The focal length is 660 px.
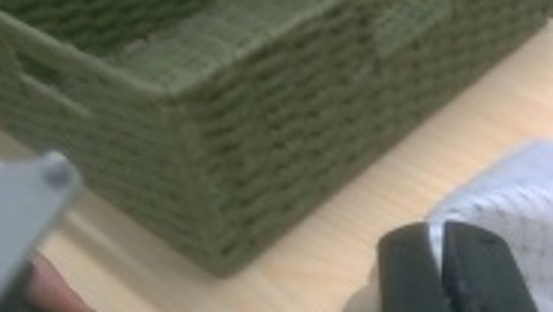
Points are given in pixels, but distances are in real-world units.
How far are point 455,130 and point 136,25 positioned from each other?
11.08 inches

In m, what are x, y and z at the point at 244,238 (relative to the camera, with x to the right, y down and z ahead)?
(-0.016, 0.046, 0.368)

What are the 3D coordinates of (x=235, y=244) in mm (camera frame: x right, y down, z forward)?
(-21, 49, 365)

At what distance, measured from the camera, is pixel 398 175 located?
1.373ft

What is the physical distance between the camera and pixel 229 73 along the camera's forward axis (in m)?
0.32

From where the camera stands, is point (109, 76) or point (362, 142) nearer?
point (109, 76)

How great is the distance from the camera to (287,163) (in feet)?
1.21

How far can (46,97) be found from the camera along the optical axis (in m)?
0.41

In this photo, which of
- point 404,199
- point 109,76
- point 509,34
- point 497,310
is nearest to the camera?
point 497,310

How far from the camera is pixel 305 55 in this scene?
0.35m

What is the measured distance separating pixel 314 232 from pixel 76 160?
0.524ft

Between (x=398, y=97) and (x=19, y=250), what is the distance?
0.32m

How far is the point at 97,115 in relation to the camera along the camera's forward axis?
370 mm

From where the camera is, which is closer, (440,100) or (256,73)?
(256,73)

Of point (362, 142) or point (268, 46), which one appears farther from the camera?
point (362, 142)

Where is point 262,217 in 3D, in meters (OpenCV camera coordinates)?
(-0.006, 0.035, 0.372)

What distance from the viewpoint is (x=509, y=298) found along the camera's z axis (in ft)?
0.26

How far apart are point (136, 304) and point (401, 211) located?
0.16 meters

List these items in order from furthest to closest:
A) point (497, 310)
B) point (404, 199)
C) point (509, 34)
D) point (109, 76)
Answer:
point (509, 34)
point (404, 199)
point (109, 76)
point (497, 310)

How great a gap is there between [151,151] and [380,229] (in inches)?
5.39

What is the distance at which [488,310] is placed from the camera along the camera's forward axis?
0.07 metres

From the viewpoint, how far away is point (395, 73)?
41.2cm

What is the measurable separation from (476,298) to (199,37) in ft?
1.71
